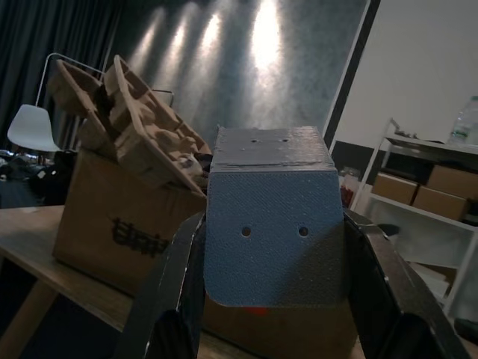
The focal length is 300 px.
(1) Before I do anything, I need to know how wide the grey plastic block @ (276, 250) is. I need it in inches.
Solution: 1.7 inches.
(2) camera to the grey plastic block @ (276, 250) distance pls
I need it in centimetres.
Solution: 9.5 centimetres.
